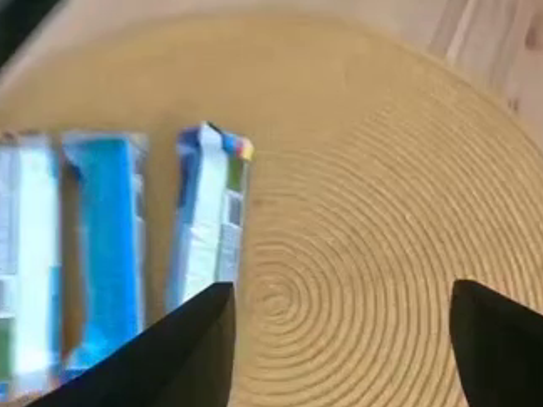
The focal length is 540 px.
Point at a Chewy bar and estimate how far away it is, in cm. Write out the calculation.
Pixel: (213, 149)
Opposite edges: (175, 216), (242, 221)
Apparent span = sqrt((242 - 175)**2 + (221 - 216)**2) = 67 px
Actual span ~ 3.3 cm
Distance from the camera = focal length * actual span / apparent span = 540 * 3.3 / 67 = 26.6 cm
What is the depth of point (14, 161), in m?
0.267
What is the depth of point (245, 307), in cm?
26.8
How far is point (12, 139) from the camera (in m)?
0.281
